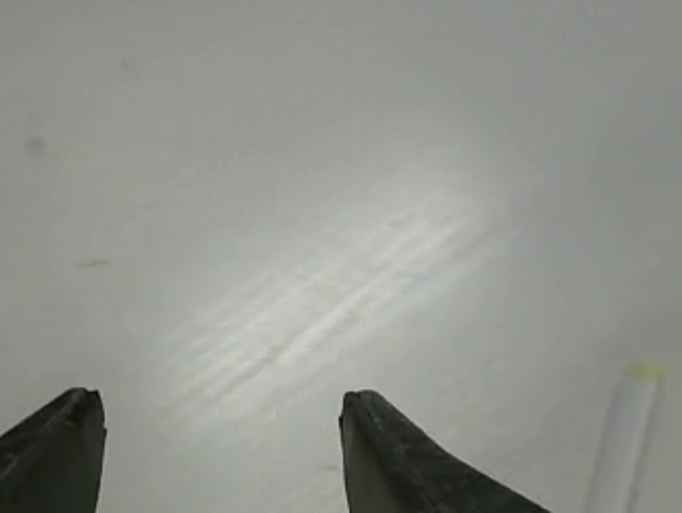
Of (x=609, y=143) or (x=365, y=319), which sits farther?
(x=609, y=143)

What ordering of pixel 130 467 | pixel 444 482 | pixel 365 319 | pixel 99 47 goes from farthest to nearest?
pixel 99 47, pixel 365 319, pixel 130 467, pixel 444 482

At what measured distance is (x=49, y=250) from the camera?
26.6 cm

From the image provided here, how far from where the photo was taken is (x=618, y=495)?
0.254 meters

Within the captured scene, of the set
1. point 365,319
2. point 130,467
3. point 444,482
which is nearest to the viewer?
point 444,482

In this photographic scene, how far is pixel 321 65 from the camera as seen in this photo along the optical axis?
0.296m

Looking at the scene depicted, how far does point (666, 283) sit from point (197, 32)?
182mm

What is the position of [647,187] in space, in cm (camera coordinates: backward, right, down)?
(-29.0, 10.2, -2.3)

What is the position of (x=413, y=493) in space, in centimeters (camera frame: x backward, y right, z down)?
(-9.3, 0.8, 2.7)

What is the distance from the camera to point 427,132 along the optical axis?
0.953 feet

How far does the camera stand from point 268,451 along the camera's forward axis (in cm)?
25.1

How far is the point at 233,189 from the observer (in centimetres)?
27.8

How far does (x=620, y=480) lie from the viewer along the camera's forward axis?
256mm

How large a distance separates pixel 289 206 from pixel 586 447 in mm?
122

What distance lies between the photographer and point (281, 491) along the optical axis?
0.247 m

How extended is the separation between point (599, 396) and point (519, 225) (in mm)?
61

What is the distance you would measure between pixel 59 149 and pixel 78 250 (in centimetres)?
3.8

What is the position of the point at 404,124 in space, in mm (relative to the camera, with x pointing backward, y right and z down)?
(-291, 21, -45)

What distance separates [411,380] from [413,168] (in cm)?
7.3

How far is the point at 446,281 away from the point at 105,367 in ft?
0.374

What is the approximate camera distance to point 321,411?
256mm

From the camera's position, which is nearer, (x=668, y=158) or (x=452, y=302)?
(x=452, y=302)
